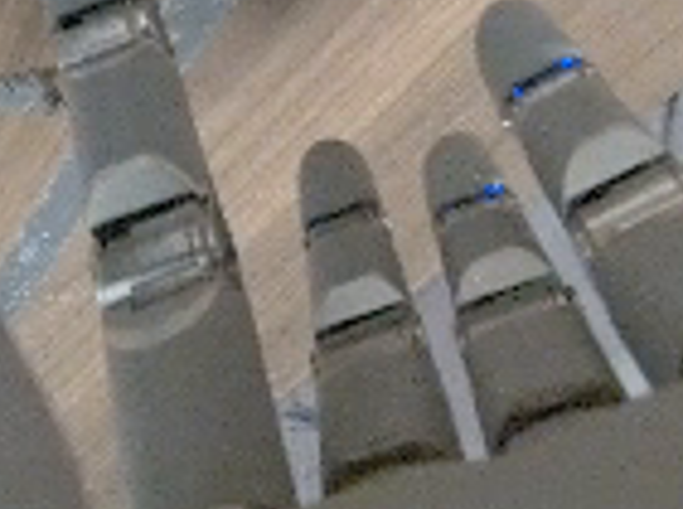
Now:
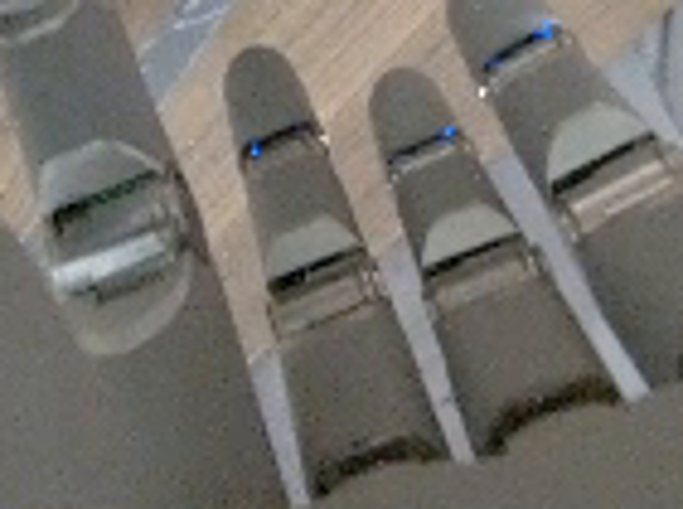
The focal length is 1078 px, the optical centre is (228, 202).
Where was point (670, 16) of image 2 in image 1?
[673, 104]
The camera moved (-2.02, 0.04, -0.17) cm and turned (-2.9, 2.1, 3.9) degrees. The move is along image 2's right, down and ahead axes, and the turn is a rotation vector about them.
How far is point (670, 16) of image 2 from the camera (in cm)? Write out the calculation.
In image 1: (673, 104)
Lens distortion: small, but non-square pixels can throw off triangulation
Depth ≈ 43.2 cm
